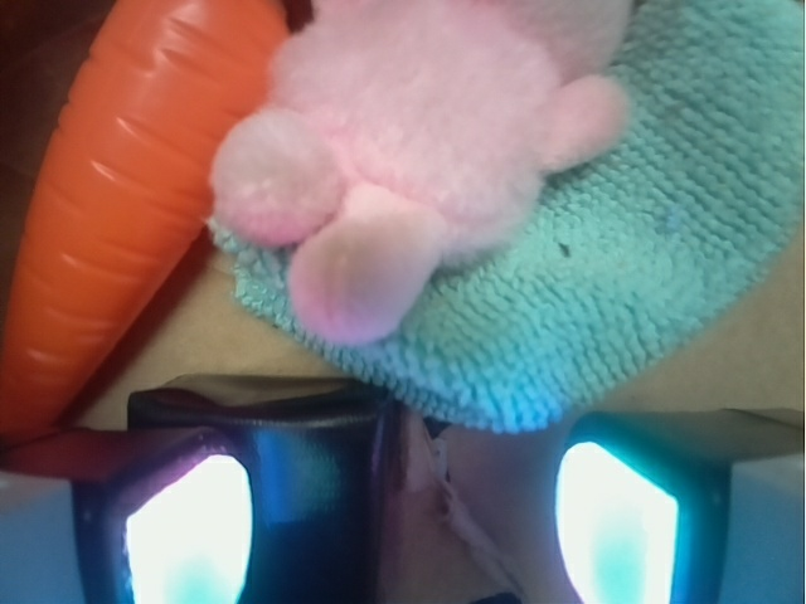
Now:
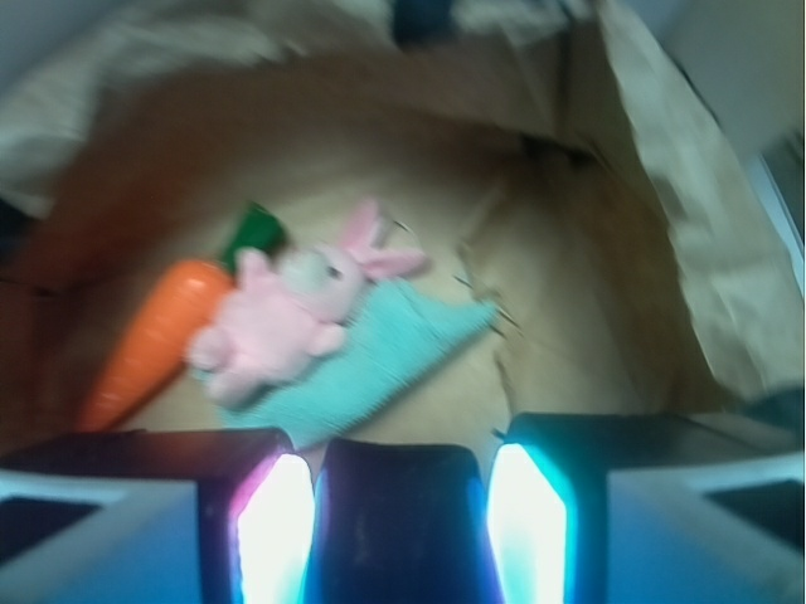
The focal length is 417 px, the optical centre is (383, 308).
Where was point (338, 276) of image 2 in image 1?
out of view
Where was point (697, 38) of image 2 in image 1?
out of view
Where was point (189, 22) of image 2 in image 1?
out of view
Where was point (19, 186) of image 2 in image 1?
out of view
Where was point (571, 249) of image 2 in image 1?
out of view
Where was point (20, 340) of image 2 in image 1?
out of view
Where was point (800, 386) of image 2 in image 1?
out of view
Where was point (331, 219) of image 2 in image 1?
out of view
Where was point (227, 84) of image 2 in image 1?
out of view
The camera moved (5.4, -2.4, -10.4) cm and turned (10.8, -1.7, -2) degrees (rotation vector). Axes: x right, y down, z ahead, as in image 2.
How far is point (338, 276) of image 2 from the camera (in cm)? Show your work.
Same point in image 1: out of view, so can't triangulate
Depth ~ 16.7 cm
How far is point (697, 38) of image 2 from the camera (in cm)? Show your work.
Same point in image 1: out of view, so can't triangulate
Depth ~ 17.7 cm
